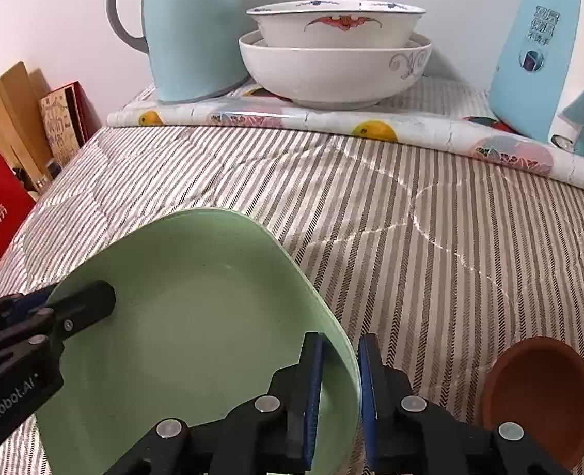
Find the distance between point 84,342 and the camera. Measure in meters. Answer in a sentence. Point 84,342 has a depth from the camera of 0.139 m.
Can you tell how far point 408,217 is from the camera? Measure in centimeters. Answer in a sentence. The distance from the camera to point 408,217 is 20.6 cm.
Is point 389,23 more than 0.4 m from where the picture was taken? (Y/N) N
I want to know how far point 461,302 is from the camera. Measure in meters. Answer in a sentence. The camera is separated from point 461,302 by 0.161 m.
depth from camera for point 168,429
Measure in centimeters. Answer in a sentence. The depth of point 168,429 is 6.4 cm.
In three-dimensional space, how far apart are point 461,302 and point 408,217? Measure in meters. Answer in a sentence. Measured in 3D, the distance from point 461,302 to point 408,217 is 0.070 m.
